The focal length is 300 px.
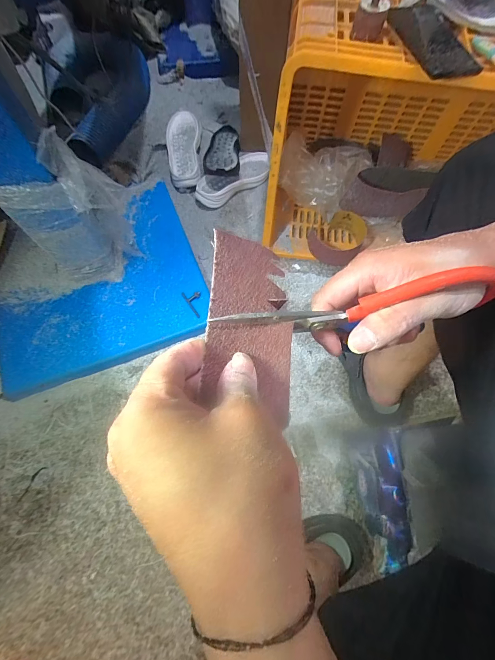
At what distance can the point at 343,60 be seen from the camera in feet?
1.36

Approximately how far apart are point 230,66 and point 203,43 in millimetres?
122

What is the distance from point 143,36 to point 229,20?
31.9 centimetres

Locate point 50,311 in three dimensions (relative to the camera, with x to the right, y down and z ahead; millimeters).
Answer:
(-473, -45, 732)

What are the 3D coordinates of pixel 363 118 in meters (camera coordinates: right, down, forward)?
(0.327, -0.596, 0.860)

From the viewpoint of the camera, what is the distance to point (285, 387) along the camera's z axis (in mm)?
185

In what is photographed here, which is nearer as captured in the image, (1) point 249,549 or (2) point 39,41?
(1) point 249,549

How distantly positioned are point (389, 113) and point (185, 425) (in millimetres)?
1042

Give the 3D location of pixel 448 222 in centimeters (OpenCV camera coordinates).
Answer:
(23.6, -12.6, 35.8)

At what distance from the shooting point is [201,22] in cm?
115.6

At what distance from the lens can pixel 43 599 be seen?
0.56 metres

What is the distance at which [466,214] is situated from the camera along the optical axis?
345mm

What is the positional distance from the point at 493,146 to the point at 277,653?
0.46 meters

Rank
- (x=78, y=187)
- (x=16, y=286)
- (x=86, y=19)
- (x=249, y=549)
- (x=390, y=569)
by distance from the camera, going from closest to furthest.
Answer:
1. (x=249, y=549)
2. (x=390, y=569)
3. (x=78, y=187)
4. (x=16, y=286)
5. (x=86, y=19)

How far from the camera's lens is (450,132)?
33.84 inches

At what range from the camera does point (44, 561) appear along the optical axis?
582mm

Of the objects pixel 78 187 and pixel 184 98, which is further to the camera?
pixel 184 98

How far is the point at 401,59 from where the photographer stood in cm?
42.6

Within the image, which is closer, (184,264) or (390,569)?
(390,569)

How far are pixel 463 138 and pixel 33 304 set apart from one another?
124.0 cm

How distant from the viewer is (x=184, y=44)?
3.654ft

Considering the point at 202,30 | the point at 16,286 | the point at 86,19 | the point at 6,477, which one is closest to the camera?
the point at 6,477
